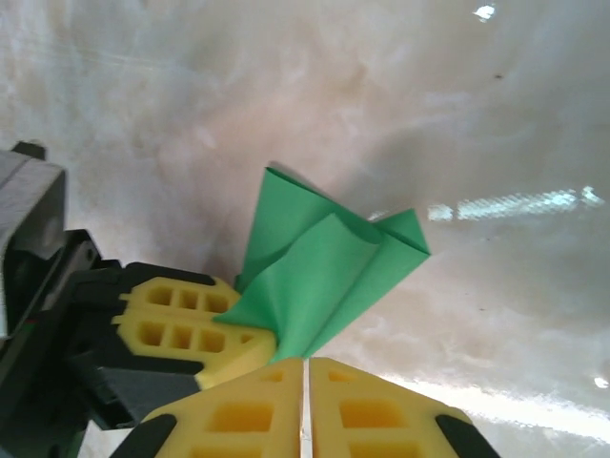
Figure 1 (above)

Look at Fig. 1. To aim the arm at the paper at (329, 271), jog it 8 mm right and 1 mm up.
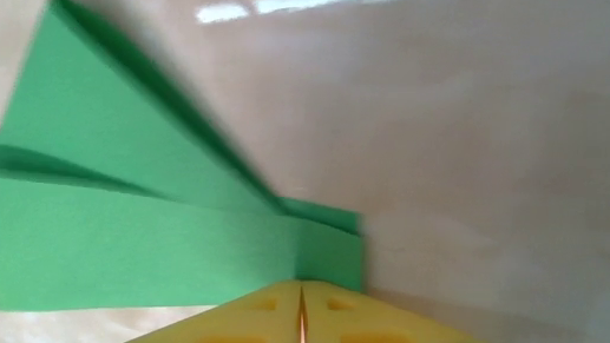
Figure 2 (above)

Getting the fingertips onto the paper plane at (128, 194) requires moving 38 mm left, 16 mm up and 15 mm forward.
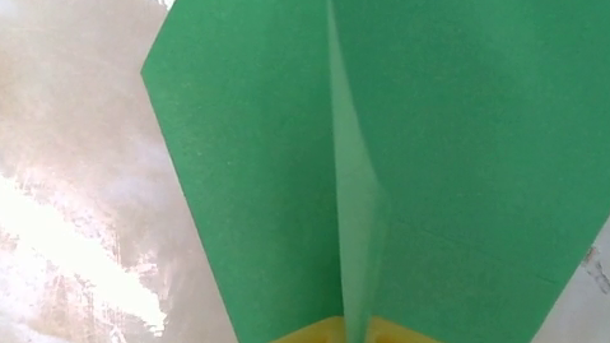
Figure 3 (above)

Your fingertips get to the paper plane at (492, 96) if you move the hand 28 mm right, 39 mm up and 27 mm forward.
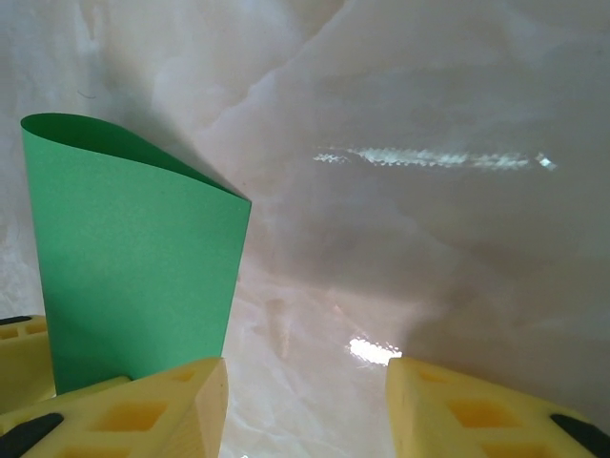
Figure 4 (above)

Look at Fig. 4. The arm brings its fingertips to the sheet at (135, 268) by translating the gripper 61 mm left, 3 mm up and 45 mm forward.
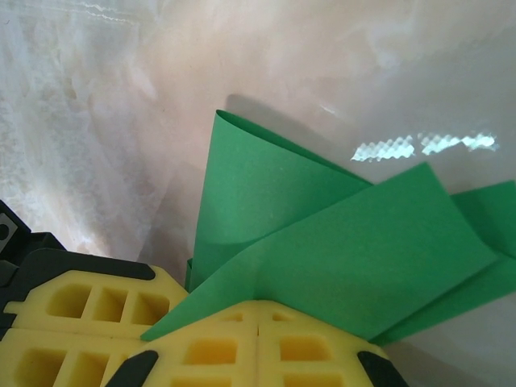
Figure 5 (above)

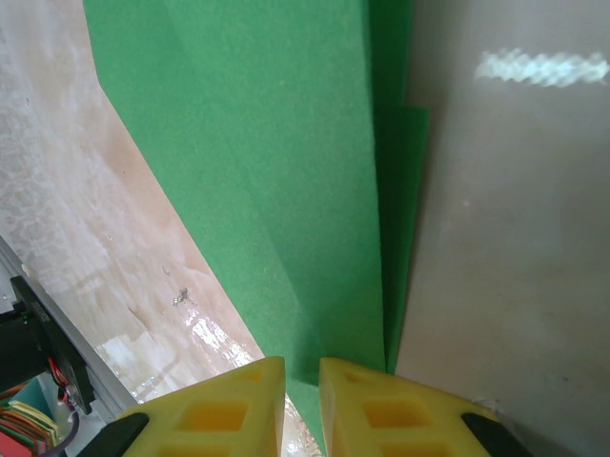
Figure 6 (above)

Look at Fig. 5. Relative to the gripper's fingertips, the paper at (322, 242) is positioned 14 mm right, 31 mm up and 8 mm back.
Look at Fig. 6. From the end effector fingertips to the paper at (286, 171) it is 51 mm.
